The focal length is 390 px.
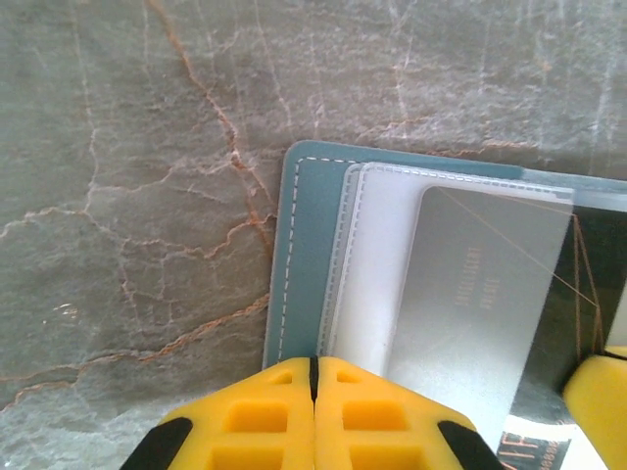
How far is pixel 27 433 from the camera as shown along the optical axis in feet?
0.284

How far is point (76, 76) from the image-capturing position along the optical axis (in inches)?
2.72

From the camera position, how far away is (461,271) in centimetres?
9.5

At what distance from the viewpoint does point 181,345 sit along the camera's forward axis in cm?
9.0

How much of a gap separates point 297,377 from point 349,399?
14 millimetres

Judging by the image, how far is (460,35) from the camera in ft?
0.277

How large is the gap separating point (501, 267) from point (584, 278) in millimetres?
22

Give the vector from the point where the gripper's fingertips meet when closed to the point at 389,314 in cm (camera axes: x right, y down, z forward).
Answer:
(1.9, -1.5, 0.2)

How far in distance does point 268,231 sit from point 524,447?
9.8 centimetres

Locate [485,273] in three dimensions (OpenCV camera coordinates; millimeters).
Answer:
(44, 9, 95)

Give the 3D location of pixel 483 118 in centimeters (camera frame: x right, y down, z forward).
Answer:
(4.2, -2.8, 9.2)

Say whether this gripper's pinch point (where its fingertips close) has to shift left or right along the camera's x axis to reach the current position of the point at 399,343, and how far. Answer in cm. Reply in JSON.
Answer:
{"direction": "right", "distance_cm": 2.2}

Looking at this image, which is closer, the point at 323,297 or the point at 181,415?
the point at 181,415

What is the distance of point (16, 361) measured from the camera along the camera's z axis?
81 millimetres

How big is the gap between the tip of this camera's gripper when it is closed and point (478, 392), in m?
0.046

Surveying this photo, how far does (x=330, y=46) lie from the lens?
0.258ft

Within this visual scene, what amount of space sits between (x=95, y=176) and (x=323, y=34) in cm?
5.3

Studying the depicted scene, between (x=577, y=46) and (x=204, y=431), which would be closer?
(x=204, y=431)

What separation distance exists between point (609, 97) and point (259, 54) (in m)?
0.091

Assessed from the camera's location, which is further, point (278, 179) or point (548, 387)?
point (548, 387)

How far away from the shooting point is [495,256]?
0.310 feet

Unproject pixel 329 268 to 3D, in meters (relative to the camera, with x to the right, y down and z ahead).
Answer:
(0.005, 0.008, 0.090)

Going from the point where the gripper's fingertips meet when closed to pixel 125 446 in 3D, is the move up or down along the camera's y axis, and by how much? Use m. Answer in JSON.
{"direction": "down", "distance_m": 0.017}

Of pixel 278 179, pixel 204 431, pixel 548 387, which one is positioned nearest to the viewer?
pixel 204 431

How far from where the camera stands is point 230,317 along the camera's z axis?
0.091 metres

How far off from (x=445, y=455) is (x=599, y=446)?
0.205 ft

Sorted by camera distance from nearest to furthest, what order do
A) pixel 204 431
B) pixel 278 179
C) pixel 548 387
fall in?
1. pixel 204 431
2. pixel 278 179
3. pixel 548 387
